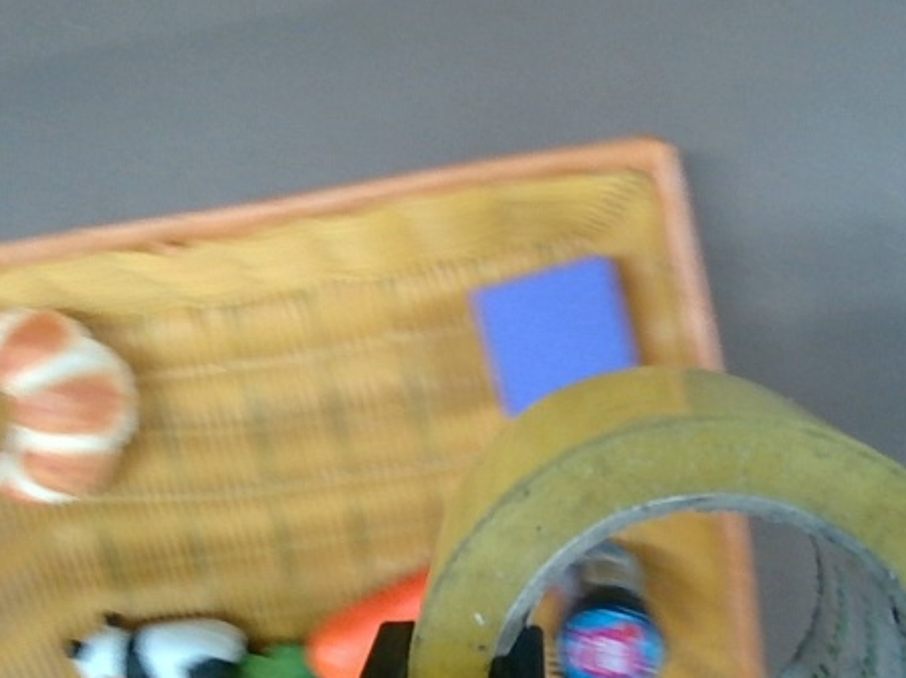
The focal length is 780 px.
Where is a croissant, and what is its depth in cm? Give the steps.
Pixel: (55, 402)
Opposite edges: (43, 310), (68, 500)
Size in pixels = √((68 − 43)² + (500 − 310)²) = 192 px
Real size ≈ 9.5 cm
Distance from the camera = focal length × real size / size in pixels = 780 × 9.5 / 192 = 38.6 cm
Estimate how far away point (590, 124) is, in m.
0.395
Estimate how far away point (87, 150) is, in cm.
40.2
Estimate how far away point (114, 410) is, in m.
0.383
